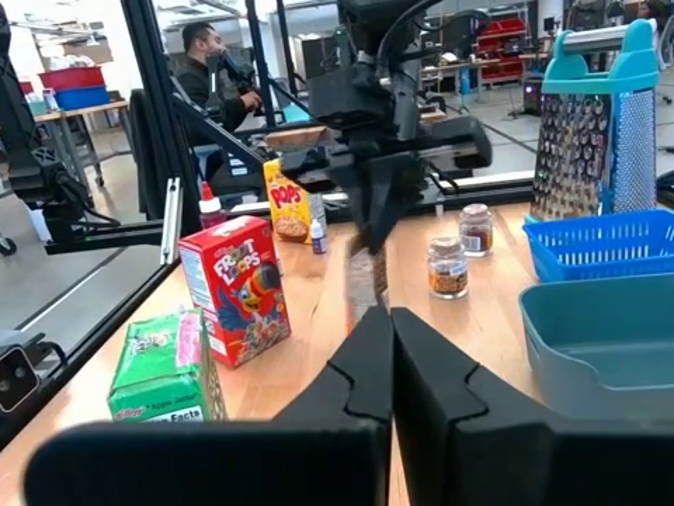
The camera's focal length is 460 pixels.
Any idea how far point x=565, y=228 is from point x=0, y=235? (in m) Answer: Roughly 4.56 meters in a straight line.
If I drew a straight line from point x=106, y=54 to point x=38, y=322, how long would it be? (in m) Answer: Roughly 2.76 meters.
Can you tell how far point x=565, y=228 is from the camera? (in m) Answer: Estimated at 0.48 meters.
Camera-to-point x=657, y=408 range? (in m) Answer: Roughly 0.28 meters.
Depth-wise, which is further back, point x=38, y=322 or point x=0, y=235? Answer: Point x=0, y=235 is further away.
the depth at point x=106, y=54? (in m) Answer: The depth is 4.18 meters.
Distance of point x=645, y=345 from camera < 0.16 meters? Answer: no
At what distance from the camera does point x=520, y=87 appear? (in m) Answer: Roughly 4.95 meters.
